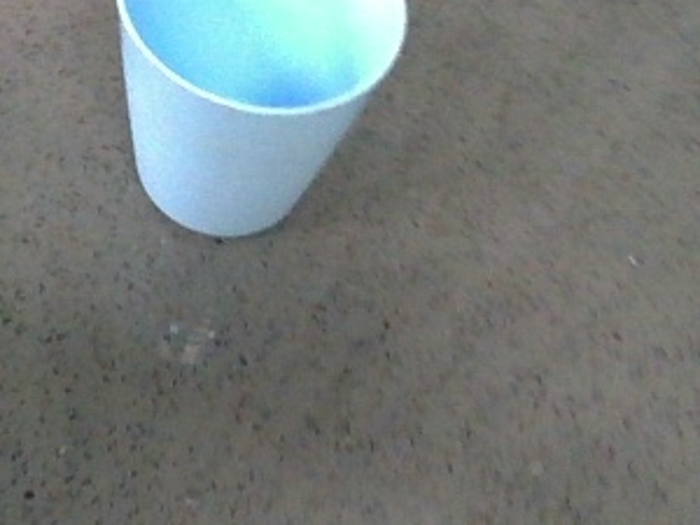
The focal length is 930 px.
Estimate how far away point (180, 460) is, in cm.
27.5
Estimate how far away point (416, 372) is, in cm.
30.0
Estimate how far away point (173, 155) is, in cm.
26.2
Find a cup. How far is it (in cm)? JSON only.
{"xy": [260, 1], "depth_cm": 27.8}
